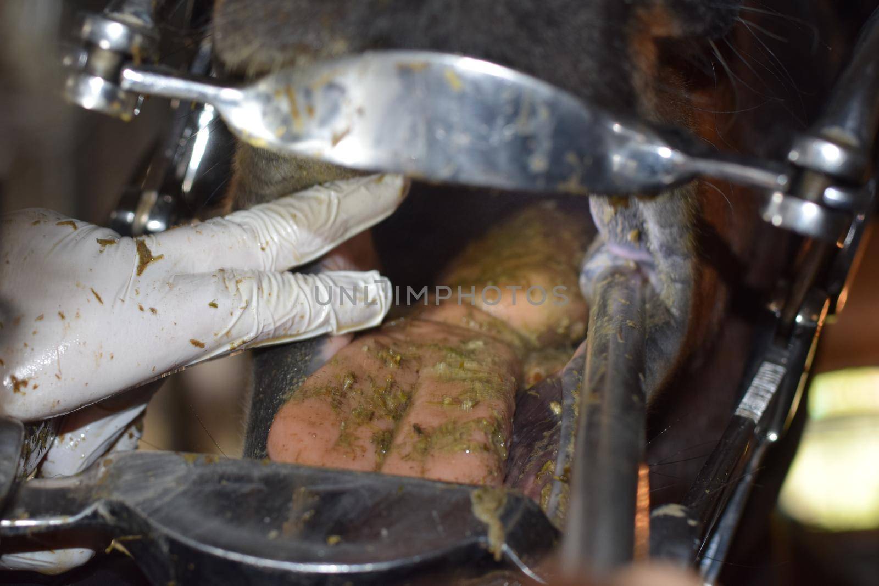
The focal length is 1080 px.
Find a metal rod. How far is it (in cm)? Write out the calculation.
Location: (609, 429)
Edge pixels: (596, 571), (622, 268)
Size in pixels = sqrt((622 - 596)**2 + (571 - 268)**2) = 304 px
Physical size ~ 9.0 cm
Distance = focal length * physical size / size in pixels = 1080 * 9.0 / 304 = 32.0 cm
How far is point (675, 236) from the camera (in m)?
0.436
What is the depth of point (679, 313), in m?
0.448
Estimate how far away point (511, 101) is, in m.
0.293
